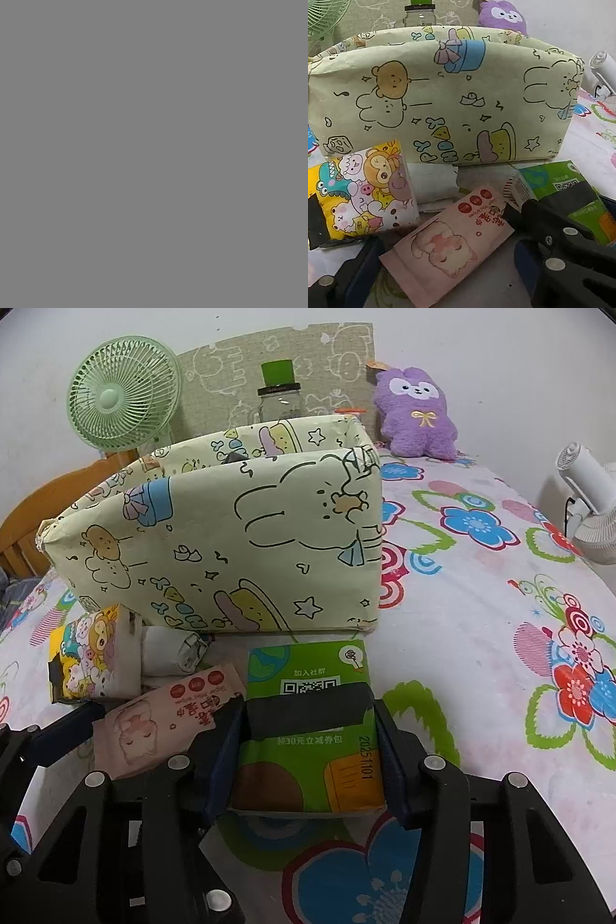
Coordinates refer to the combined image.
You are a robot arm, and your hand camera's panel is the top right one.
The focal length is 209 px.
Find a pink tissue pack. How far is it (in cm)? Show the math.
Position in the image: (446, 246)
Endpoints: (431, 218), (474, 270)
Size in the image = √((474 - 431)² + (270 - 218)²) = 67 px
Real size ≈ 3.9 cm
Distance from the camera = focal length · real size / size in the image = 209 · 3.9 / 67 = 12.2 cm
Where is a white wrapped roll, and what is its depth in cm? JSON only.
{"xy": [436, 184], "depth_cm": 13.7}
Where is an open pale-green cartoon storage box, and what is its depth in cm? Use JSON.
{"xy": [446, 90], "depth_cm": 11.5}
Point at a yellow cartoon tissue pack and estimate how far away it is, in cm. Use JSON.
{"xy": [358, 198], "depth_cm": 10.7}
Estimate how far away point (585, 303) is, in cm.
3.9
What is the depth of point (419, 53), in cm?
9.3
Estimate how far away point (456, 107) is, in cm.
12.4
